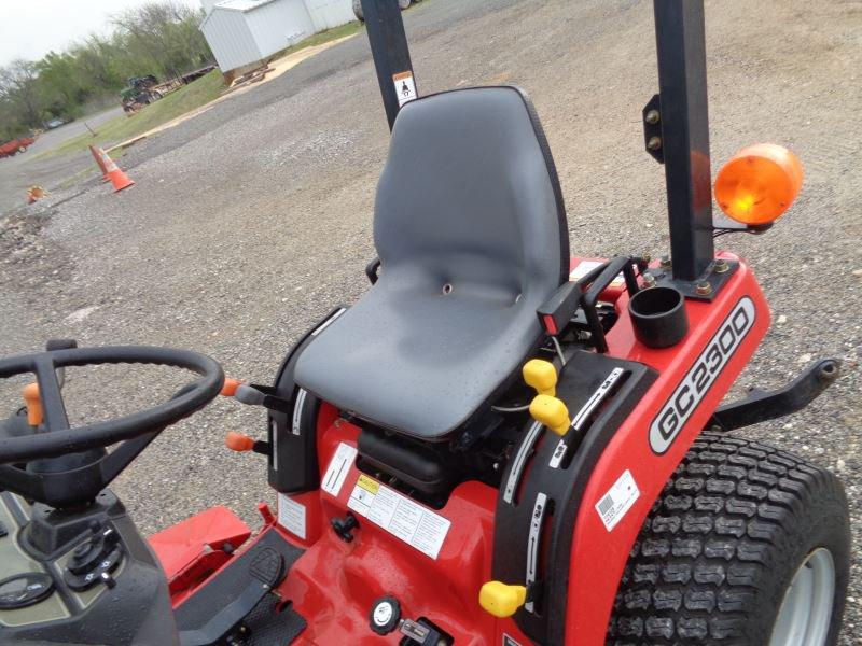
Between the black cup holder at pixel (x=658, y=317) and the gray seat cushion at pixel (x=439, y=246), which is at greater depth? gray seat cushion
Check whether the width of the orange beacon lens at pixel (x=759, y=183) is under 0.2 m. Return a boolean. true
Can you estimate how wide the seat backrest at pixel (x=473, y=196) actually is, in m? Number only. 0.38
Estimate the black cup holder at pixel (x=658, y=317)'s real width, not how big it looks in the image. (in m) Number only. 0.08
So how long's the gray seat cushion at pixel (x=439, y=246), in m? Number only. 0.62
